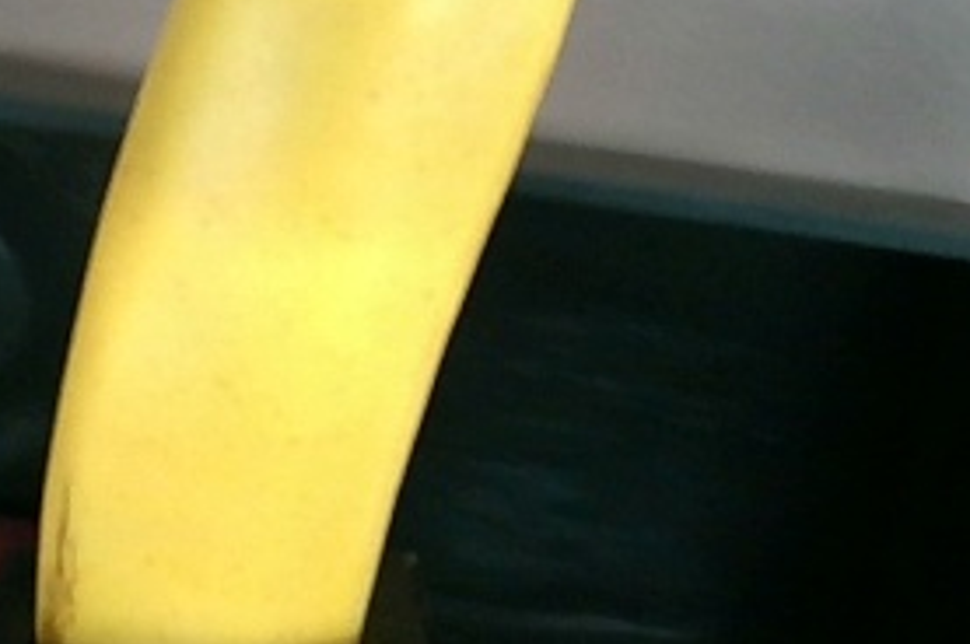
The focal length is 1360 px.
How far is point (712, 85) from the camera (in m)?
0.32
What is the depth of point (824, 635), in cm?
35.1
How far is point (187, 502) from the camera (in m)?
0.12
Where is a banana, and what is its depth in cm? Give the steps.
Pixel: (344, 78)
Opposite edges: (97, 242), (449, 335)
Size in the image = sqrt((449 - 97)^2 + (335 - 242)^2) = 364 px
True size: about 3.2 cm
Distance = focal length * true size / size in the image = 1360 * 3.2 / 364 = 12.0 cm
